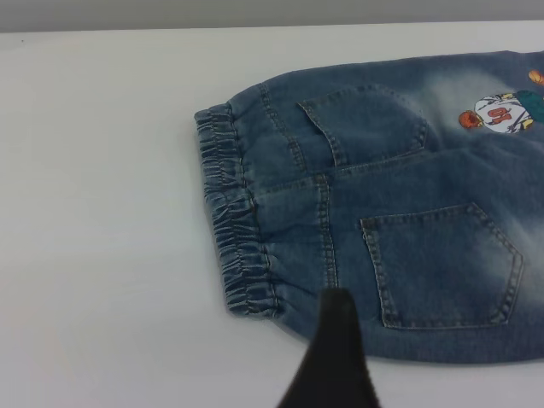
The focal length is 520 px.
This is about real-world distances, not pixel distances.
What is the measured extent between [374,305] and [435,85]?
0.306m

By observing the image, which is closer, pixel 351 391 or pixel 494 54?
pixel 351 391

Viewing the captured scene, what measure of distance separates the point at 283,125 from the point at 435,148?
0.528 ft

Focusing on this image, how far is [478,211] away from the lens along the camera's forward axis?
0.484 metres

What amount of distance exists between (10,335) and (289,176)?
282 mm

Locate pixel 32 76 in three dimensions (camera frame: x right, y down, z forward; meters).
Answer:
(-0.283, -0.151, 0.631)

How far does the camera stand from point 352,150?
54.0 cm

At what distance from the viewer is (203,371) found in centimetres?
42.9

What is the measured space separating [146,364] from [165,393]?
0.029m

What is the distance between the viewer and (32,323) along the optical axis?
44.6 cm

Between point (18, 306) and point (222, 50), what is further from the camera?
point (222, 50)

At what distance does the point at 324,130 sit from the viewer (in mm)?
558

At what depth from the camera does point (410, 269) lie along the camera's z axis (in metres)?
0.460

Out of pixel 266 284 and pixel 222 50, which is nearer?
pixel 266 284

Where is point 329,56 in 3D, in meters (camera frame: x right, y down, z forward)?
(0.075, -0.193, 0.688)

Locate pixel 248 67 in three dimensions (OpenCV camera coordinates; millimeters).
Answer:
(-30, -172, 665)

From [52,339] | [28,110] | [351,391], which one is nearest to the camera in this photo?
[351,391]

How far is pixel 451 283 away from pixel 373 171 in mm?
134

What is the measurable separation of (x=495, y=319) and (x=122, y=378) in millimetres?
311

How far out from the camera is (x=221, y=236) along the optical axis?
1.594 feet

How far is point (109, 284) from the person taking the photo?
47.1cm

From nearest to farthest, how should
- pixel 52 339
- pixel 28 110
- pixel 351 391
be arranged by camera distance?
pixel 351 391
pixel 52 339
pixel 28 110

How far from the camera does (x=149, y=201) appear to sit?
530 millimetres
